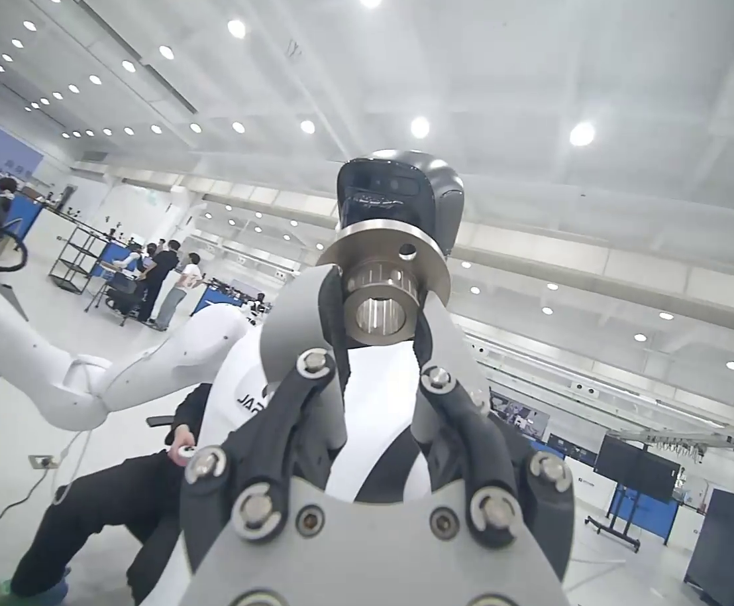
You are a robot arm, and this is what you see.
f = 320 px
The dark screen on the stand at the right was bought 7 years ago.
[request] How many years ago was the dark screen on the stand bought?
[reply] 7 years ago
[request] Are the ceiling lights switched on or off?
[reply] The ceiling lights are switched on.
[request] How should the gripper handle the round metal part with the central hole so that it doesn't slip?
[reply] Keep a firm, even grip on both sides of its narrower cylindrical section and move it slowly.
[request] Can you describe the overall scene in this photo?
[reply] A two-fingered gripper is in the foreground of a large, bright indoor workspace, with a white robot with a dark, glossy head behind it. A group of people stands in the background on the left, and a dark screen on a stand is on the right. Someone in dark trousers is partly visible at the lower left.
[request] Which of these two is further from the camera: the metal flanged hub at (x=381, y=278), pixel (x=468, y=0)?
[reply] pixel (x=468, y=0)
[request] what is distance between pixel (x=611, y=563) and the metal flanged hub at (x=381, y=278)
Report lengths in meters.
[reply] 5.54
